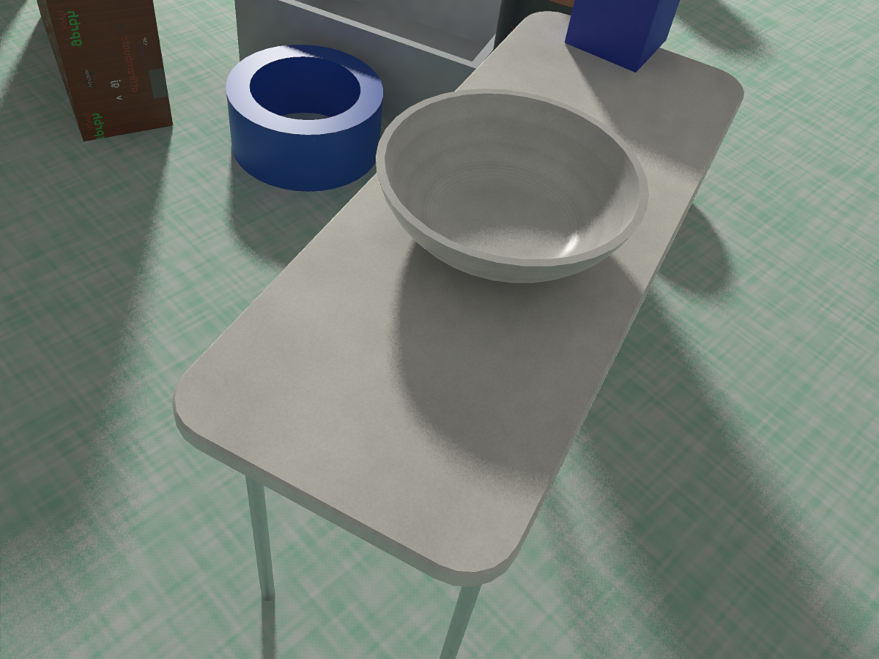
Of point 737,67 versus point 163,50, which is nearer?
point 163,50

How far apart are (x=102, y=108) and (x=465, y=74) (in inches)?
9.90

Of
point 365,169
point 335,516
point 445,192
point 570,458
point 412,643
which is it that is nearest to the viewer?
point 335,516

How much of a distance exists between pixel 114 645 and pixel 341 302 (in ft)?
0.68

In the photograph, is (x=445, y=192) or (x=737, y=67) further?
(x=737, y=67)

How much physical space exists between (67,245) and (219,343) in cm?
31.3

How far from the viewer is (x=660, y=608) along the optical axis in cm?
40.5

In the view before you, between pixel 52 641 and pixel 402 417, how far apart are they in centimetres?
22.7

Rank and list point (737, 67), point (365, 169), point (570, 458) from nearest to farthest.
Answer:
point (570, 458)
point (365, 169)
point (737, 67)

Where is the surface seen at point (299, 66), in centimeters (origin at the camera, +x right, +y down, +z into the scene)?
(-10.1, -19.1, 60.3)

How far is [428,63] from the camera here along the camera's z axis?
59.0 cm

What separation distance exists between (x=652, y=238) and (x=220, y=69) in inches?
18.24

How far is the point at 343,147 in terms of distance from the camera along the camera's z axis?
55.8 centimetres

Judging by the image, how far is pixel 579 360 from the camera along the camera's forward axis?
10.57 inches

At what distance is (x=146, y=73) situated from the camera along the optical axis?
566 mm

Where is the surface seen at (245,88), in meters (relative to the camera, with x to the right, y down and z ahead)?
(-0.132, -0.163, 0.564)

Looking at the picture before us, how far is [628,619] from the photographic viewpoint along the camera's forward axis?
400 mm

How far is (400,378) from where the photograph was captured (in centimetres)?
25.6

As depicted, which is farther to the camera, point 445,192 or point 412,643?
point 412,643

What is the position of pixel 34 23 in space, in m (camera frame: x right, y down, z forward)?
(-0.328, -0.247, 0.671)

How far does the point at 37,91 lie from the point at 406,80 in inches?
10.79

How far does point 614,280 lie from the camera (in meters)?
0.29

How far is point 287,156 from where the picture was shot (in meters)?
0.55
